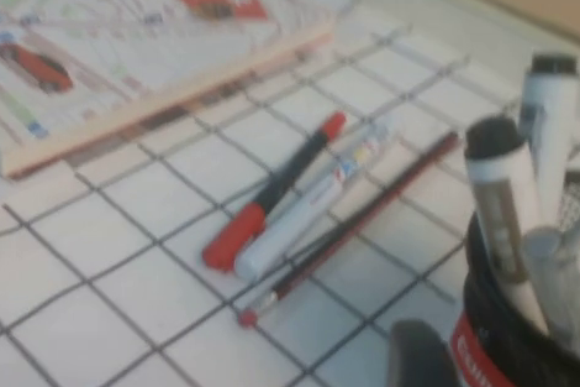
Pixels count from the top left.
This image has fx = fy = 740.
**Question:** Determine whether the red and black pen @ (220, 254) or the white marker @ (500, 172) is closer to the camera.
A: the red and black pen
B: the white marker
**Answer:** B

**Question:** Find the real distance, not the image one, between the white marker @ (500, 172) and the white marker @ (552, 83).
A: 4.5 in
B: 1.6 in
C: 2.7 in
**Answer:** B

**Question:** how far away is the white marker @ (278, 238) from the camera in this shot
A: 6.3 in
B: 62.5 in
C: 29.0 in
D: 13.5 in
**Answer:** D

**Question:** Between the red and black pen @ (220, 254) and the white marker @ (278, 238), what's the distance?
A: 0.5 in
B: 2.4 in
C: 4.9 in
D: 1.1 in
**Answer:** D

